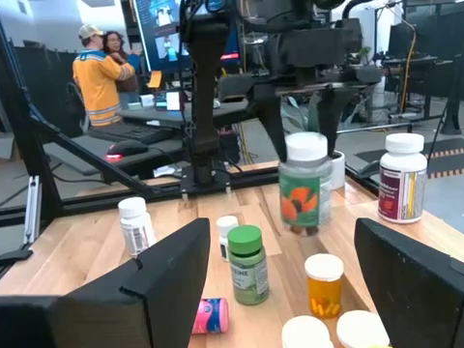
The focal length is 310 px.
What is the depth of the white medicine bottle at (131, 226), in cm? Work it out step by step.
Real size ≈ 5.0 cm
Opposite edges: (121, 229), (151, 221)
Size in the image = √((151 - 121)² + (229 - 221)²) = 31 px
Distance from the camera = focal length · real size / size in the image = 310 · 5.0 / 31 = 50.0 cm
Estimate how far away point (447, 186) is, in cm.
251.4
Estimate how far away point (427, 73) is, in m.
3.320
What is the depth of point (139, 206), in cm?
52.8
